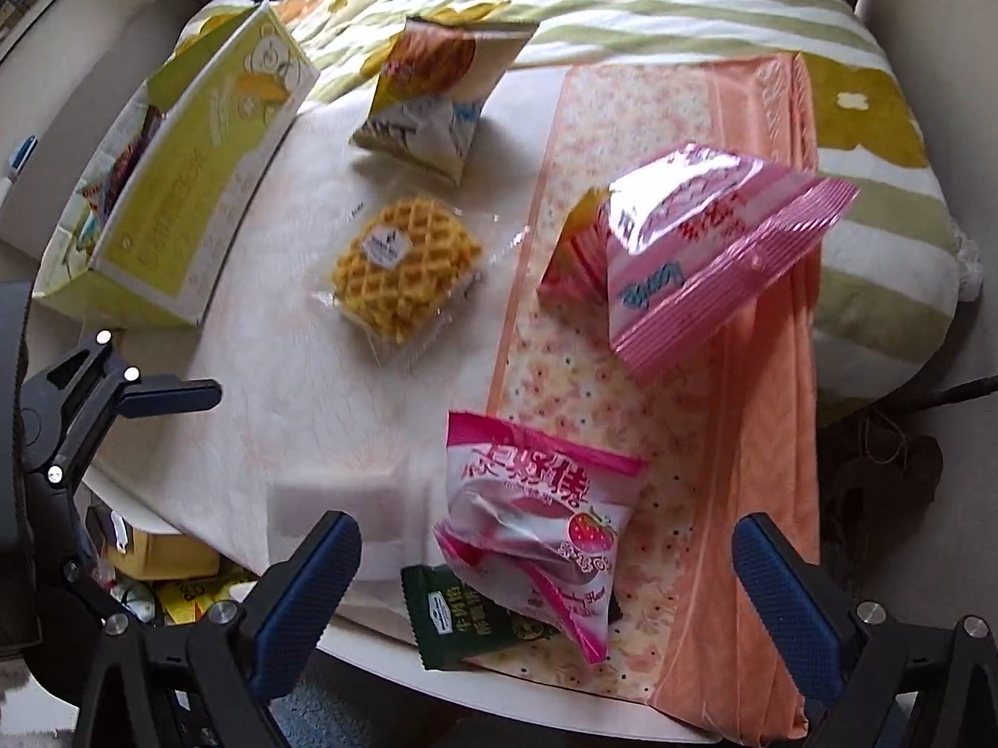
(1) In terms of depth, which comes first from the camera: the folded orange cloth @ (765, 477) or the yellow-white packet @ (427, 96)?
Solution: the folded orange cloth
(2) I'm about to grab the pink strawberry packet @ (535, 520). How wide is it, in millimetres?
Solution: around 66 mm
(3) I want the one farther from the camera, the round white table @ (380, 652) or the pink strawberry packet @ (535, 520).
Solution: the round white table
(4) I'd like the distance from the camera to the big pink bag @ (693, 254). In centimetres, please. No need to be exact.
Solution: around 14 cm
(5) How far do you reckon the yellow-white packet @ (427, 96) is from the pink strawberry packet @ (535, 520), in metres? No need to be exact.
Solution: around 0.24 m
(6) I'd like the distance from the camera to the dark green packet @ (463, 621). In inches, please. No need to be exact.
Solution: around 7 in
